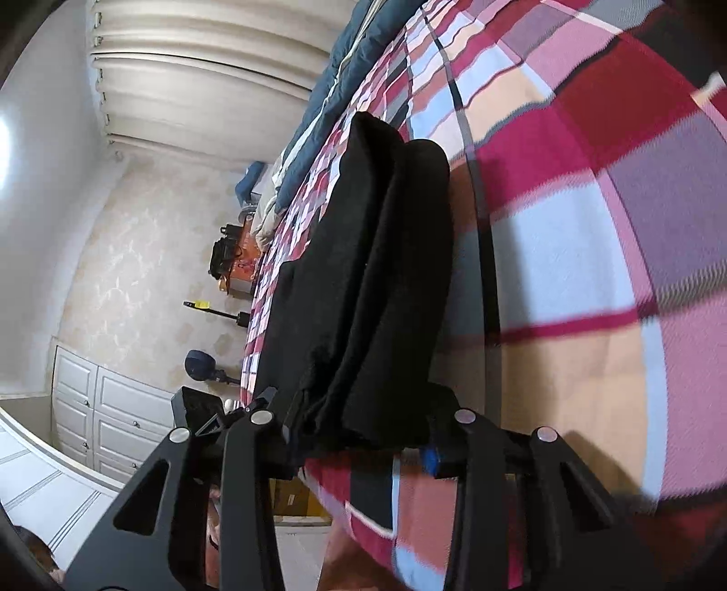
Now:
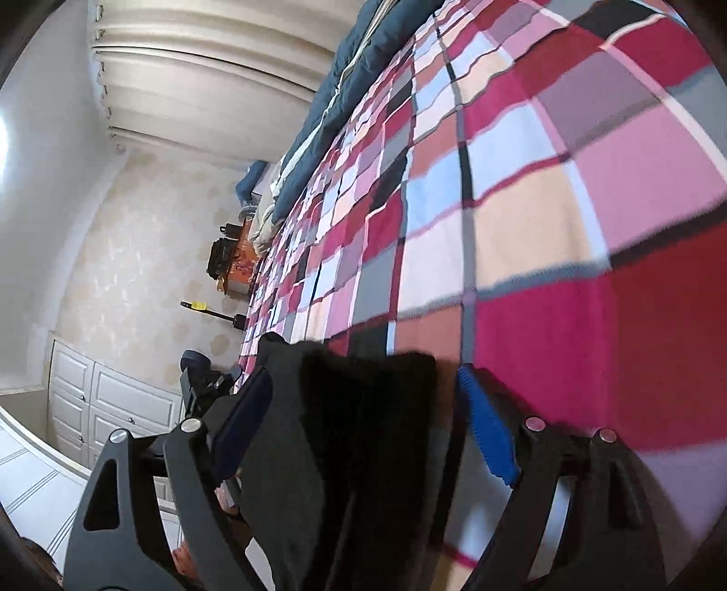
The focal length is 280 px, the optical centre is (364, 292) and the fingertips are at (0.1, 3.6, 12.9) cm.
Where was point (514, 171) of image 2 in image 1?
[488, 80]
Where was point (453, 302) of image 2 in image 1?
[458, 158]
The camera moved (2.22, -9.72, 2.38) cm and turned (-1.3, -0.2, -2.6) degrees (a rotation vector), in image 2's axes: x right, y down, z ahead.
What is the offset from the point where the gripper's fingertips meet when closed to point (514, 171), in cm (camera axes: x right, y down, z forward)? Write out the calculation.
Match in image 1: (488, 80)
Lens distortion: too large to triangulate
Depth: about 12.6 cm
Right of the camera: about 8.2 cm
Down from the camera: about -6.6 cm
Offset = (right, down, depth) - fingertips = (8.2, -6.6, 12.6) - (0.1, 3.6, 12.9) = (8.1, -10.2, -0.3) cm
Between the fingers? no
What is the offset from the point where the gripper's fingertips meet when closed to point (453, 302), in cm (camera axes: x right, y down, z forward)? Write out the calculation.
Match in image 1: (458, 158)
Lens distortion: too large to triangulate
Depth: about 14.2 cm
Right of the camera: about 4.7 cm
Down from the camera: about 0.5 cm
Offset = (right, down, depth) - fingertips = (4.7, 0.5, 14.2) - (0.1, 3.6, 12.9) = (4.6, -3.1, 1.3) cm
Between the fingers? no
